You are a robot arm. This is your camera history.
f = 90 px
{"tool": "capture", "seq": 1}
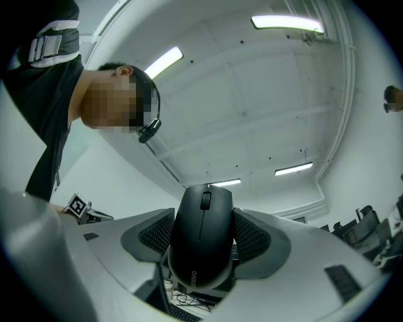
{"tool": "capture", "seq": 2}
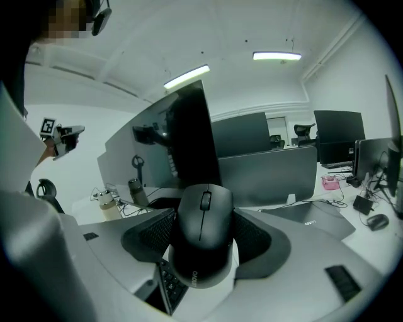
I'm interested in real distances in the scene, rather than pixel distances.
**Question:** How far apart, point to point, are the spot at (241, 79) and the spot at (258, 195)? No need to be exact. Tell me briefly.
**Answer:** roughly 3.7 m

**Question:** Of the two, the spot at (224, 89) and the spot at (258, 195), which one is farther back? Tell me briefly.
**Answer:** Farther: the spot at (224, 89)

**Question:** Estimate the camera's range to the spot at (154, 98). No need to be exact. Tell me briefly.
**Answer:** It's roughly 3.1 m from the lens.

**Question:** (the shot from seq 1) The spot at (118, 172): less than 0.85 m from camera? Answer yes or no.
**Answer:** no

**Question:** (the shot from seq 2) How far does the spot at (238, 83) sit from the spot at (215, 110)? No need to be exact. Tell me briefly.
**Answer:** 1.3 m or so.

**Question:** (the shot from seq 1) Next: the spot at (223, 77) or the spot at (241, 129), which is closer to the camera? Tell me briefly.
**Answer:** The spot at (223, 77) is nearer.

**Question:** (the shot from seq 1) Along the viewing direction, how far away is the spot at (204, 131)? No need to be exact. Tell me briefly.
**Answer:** The spot at (204, 131) sits about 2.4 m away.

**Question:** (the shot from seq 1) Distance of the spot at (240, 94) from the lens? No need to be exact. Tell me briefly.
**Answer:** 1.7 m from the camera.

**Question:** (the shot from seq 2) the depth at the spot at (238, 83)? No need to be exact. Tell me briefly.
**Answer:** Around 2.6 m.

